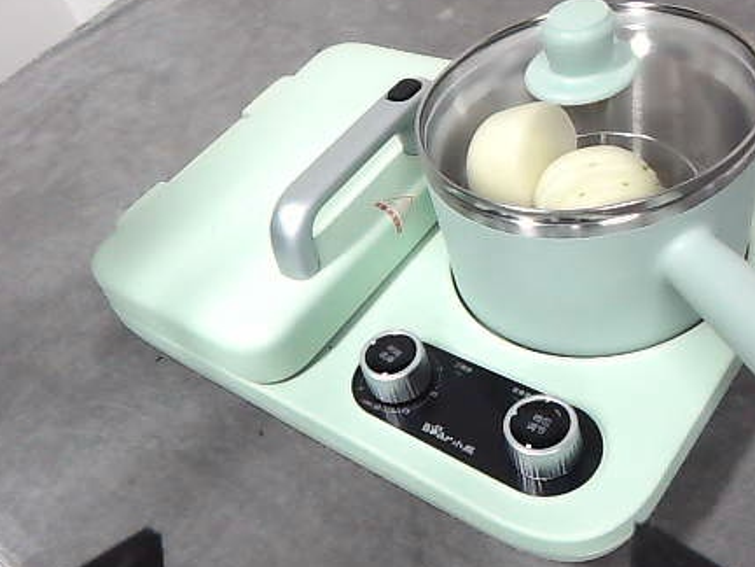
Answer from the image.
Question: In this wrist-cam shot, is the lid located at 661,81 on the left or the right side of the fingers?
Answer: For the lid located at 661,81, it's right.

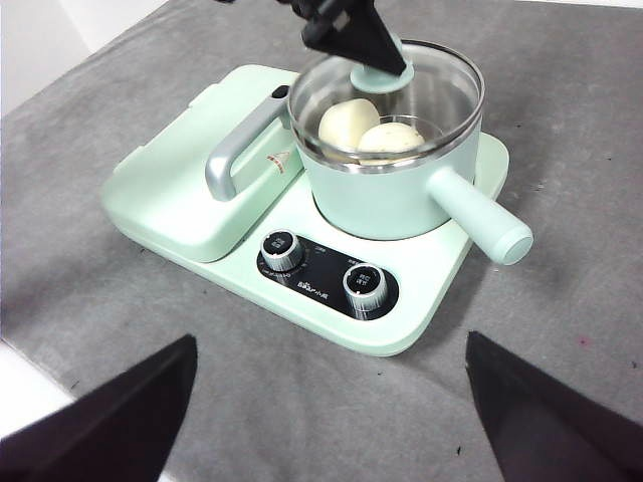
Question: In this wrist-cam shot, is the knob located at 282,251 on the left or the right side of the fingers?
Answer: For the knob located at 282,251, it's left.

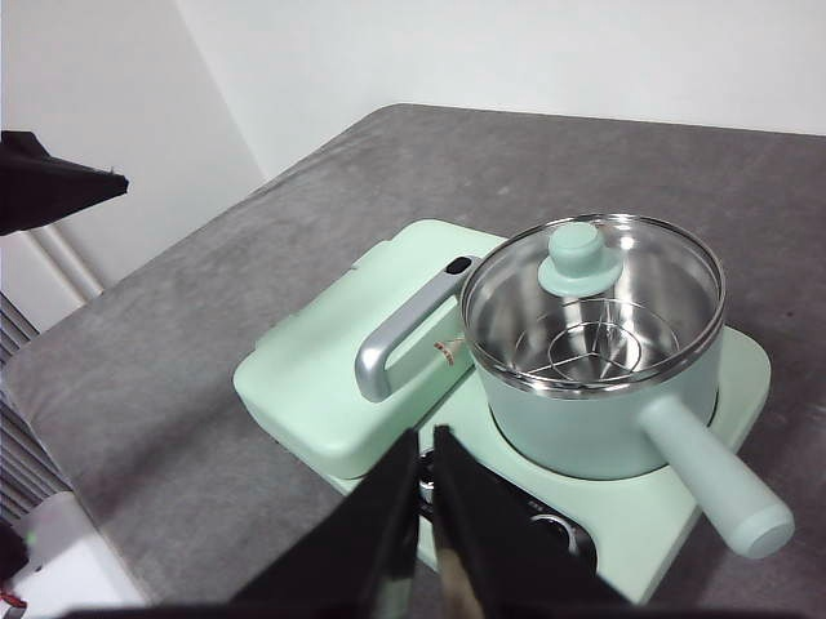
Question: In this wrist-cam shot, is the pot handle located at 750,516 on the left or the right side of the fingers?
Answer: For the pot handle located at 750,516, it's right.

